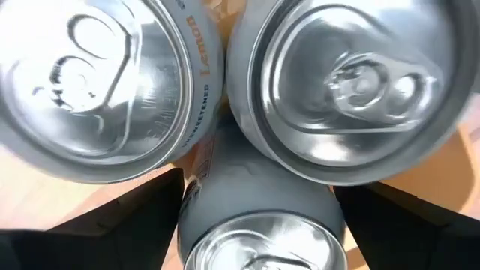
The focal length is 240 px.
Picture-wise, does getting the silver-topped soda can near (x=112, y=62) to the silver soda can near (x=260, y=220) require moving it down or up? down
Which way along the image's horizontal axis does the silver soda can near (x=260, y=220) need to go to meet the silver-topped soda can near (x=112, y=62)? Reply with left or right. left
